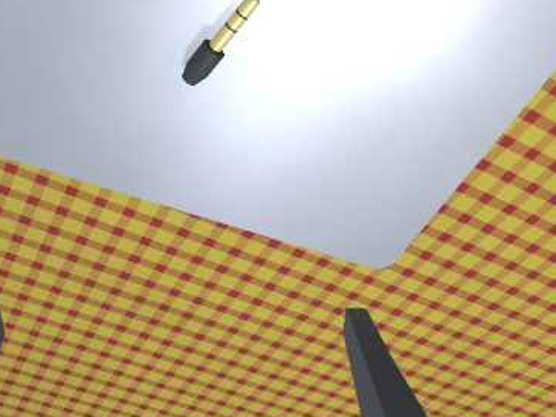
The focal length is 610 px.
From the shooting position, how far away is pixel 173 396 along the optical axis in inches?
18.39

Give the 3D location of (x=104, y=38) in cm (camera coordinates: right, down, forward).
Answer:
(-7.9, -7.7, 26.9)

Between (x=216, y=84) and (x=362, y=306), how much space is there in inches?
7.39

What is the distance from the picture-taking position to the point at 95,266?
369 millimetres

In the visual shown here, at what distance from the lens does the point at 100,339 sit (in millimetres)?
417

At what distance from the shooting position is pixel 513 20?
0.276m

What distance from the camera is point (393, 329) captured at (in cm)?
42.1

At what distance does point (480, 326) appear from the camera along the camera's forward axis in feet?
1.385

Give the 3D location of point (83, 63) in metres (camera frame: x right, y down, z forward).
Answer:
(-0.091, -0.068, 0.276)

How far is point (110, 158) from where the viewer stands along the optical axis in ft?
1.028

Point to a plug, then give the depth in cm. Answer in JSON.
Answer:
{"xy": [217, 43], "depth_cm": 26.5}

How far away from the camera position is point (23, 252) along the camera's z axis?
358 millimetres
